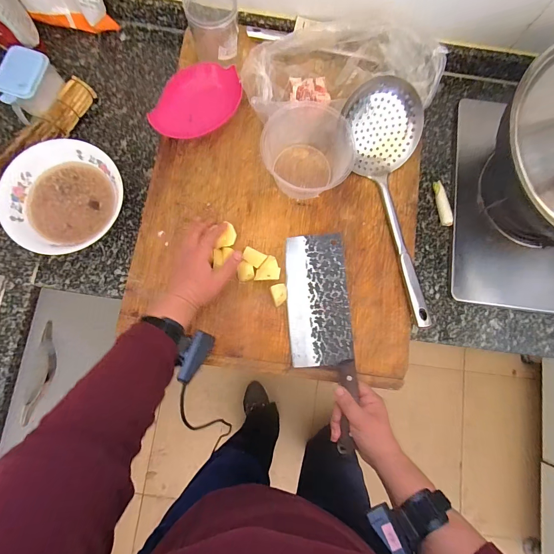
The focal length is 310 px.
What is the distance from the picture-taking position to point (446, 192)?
22.07 inches

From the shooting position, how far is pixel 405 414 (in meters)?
1.30

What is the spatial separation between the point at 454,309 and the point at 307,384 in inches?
32.73

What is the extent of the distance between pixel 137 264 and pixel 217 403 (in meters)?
0.88

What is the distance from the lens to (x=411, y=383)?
133.0 centimetres

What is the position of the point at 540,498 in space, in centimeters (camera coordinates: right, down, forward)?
(95.4, 80.2, 112.7)

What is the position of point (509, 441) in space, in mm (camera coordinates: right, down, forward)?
(892, 630, 1193)

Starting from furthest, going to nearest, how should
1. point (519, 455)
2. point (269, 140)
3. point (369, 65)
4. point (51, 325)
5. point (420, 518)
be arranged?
point (519, 455)
point (51, 325)
point (369, 65)
point (269, 140)
point (420, 518)

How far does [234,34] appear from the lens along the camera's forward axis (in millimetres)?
503

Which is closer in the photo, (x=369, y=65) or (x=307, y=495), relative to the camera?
(x=369, y=65)

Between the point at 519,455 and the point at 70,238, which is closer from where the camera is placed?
the point at 70,238

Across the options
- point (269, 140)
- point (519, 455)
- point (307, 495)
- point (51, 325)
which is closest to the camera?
point (269, 140)

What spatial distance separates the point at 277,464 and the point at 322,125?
120.8 centimetres

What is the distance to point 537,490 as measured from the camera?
44.77 inches

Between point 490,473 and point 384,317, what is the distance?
115.9cm

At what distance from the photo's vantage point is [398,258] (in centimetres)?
51.2

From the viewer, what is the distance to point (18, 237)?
476 mm

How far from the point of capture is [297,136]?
0.52m

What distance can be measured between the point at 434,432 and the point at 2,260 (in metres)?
1.49

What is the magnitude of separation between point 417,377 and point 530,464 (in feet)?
1.53

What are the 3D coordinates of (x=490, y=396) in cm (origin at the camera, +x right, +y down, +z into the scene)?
(85.8, 47.9, 125.0)

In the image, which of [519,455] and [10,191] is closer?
[10,191]

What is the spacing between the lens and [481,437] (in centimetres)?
122.6
